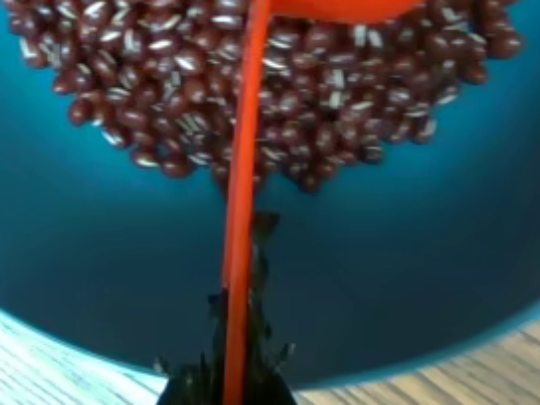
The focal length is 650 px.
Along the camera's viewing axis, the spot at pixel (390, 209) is 14.9 cm out.
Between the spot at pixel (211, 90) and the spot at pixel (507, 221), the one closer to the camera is the spot at pixel (507, 221).
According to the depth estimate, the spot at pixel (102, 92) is 15.3 cm from the camera.
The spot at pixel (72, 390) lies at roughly 23.6 cm from the camera.
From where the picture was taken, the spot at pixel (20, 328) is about 11.3 cm away.
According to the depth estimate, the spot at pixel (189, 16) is 14.2 cm from the camera.
